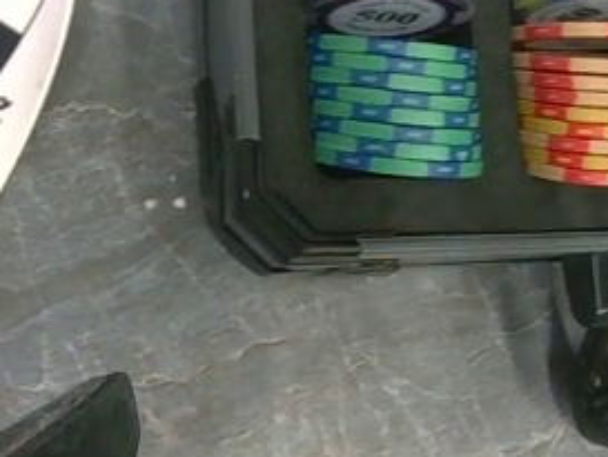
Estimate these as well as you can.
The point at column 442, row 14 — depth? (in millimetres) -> about 222 mm
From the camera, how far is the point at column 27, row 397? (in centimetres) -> about 23.9 cm
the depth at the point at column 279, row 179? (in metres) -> about 0.211 m
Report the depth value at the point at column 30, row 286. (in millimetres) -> about 243 mm
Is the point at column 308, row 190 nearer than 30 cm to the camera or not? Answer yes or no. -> yes
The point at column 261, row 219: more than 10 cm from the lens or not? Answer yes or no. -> yes
